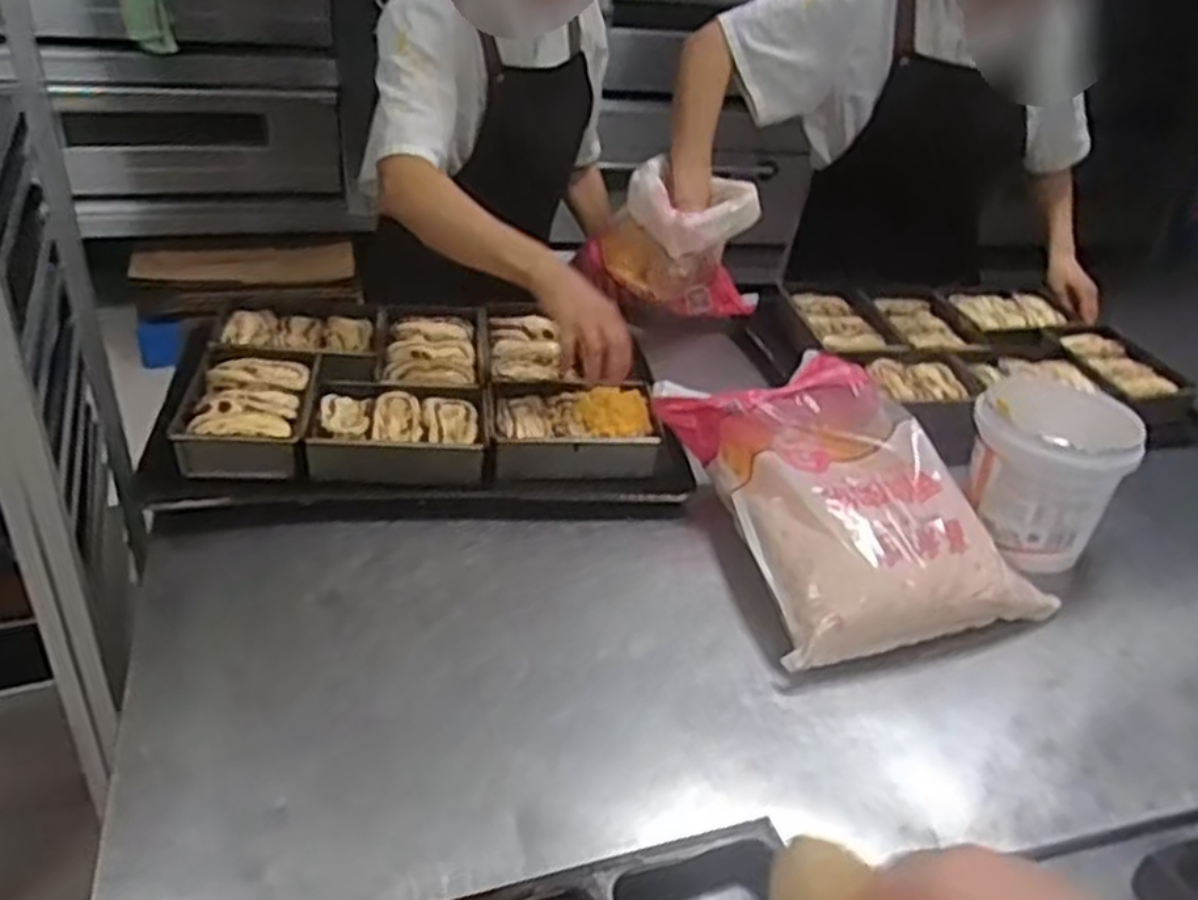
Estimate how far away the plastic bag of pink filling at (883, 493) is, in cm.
99.2
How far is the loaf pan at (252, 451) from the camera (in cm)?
104.6
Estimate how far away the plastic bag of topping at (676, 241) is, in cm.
136.9
